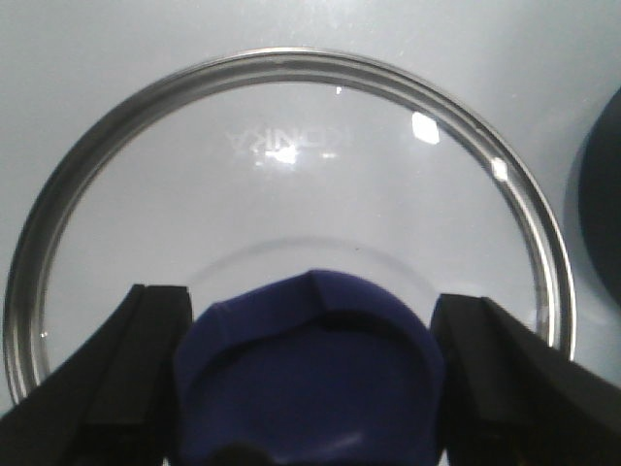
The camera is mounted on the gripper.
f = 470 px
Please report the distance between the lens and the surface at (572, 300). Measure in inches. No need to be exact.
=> 7 inches
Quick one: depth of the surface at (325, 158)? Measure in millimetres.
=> 239 millimetres
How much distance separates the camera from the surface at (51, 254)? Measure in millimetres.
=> 165 millimetres
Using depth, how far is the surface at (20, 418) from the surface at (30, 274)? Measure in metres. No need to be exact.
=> 0.11 metres
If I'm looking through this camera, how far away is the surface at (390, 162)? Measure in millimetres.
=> 240 millimetres
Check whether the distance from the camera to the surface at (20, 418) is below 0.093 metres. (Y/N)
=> Y
